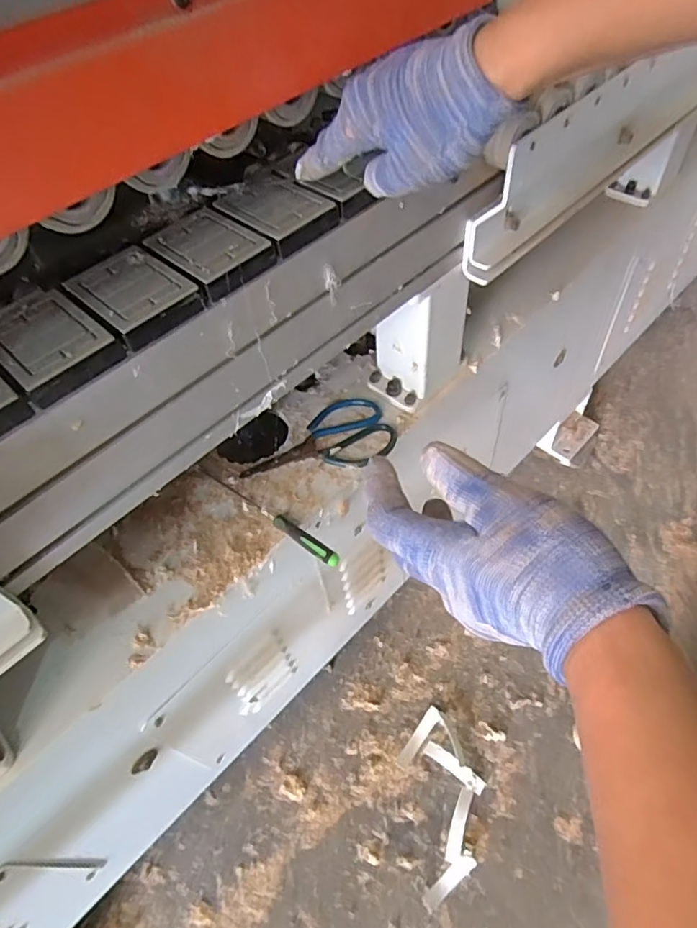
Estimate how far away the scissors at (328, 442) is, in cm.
67.1
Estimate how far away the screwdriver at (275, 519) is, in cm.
62.0
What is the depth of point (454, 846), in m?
0.96
